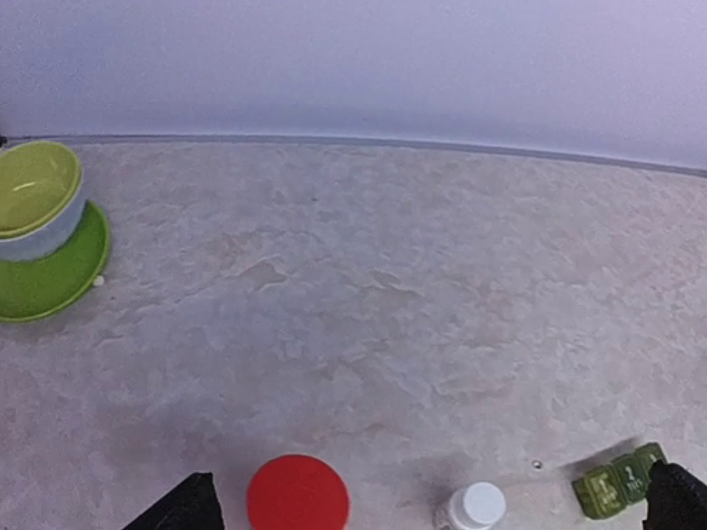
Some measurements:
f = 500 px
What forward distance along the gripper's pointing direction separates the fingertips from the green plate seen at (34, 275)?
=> 24.5 cm
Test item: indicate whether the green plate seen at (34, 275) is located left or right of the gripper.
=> Left
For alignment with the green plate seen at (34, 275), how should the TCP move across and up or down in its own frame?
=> Left 34.5 cm / down 8.3 cm
